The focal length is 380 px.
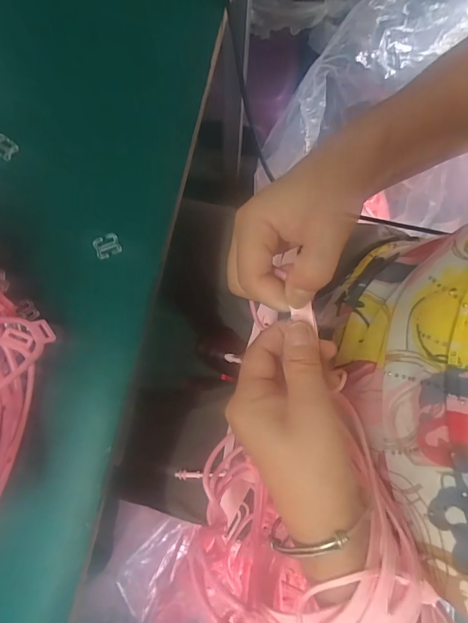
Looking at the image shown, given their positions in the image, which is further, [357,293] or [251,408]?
[357,293]

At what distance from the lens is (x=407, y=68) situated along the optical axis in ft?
1.638

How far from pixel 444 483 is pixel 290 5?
2.368ft

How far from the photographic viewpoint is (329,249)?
7.89 inches

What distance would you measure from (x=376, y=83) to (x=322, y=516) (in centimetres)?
53.5

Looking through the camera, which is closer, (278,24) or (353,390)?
(353,390)

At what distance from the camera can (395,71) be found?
1.634 ft

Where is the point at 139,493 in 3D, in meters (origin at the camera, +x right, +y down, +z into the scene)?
(-0.108, 0.208, 0.419)

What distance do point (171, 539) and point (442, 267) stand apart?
435 millimetres

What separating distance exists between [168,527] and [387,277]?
15.27 inches

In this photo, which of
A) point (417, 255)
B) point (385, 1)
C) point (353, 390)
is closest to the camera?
point (353, 390)

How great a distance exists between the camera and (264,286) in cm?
22.7

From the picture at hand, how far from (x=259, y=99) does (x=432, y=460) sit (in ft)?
2.843

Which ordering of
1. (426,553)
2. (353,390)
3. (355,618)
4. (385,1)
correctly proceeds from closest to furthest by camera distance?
(355,618) → (426,553) → (353,390) → (385,1)

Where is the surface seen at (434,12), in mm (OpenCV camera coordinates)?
(246, -367, 481)

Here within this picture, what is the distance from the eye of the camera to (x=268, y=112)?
920 millimetres

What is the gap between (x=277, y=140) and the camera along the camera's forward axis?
570mm

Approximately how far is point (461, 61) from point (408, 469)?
0.896 feet

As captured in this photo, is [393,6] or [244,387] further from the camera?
[393,6]

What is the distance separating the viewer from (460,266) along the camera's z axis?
24.1 centimetres

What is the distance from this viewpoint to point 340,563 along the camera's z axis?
0.184m

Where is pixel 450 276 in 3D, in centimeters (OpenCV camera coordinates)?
(13.7, -2.2, 24.2)

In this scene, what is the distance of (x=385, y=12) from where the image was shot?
1.529ft
